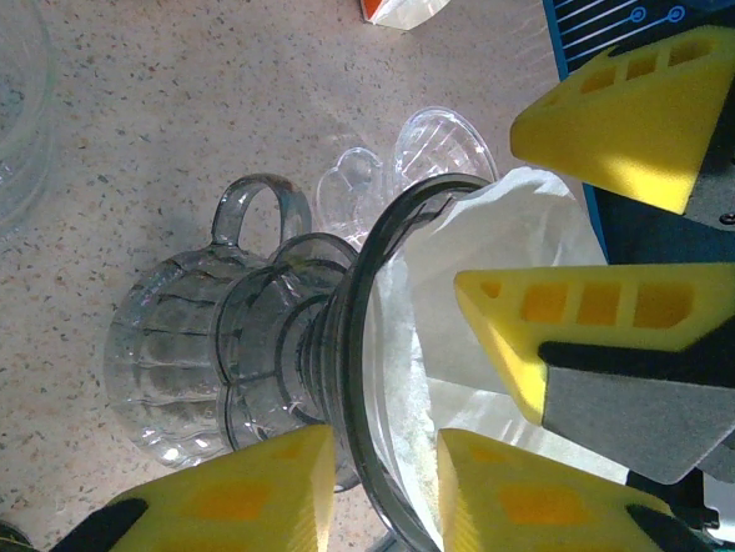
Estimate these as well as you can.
Q: The surface at column 41, row 150 is how far from the camera? Roughly is fine.
A: 216 millimetres
Q: Between the surface at column 477, row 332 and the dripper at pixel column 350, row 350, what's the distance? Roughly is fine.
A: 38 millimetres
Q: please estimate depth for the dripper at pixel column 350, row 350
Roughly is fine.
A: 96 millimetres
Q: What depth does the camera see the surface at column 535, row 254 at? Roughly is fine.
A: 140 millimetres
Q: Can you estimate how far the surface at column 619, row 380 is from the surface at column 41, row 150? Roughly is fine.
A: 242 millimetres
Q: whether the surface at column 619, row 380 is farther from the viewer than the surface at column 477, row 332
Return a boolean.
A: False
